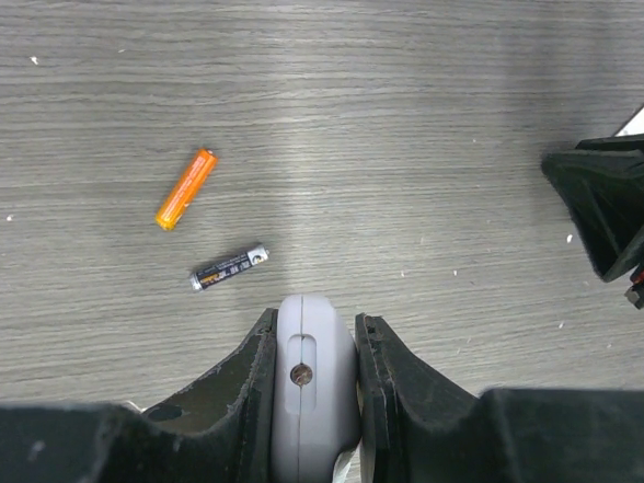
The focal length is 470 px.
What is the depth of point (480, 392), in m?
0.32
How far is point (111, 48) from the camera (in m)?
0.21
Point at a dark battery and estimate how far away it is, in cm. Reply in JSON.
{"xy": [229, 266], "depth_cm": 24.6}
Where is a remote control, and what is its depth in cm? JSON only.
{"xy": [313, 405], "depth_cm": 10.2}
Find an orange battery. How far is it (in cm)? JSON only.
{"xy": [186, 188], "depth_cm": 22.8}
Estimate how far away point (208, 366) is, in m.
0.27
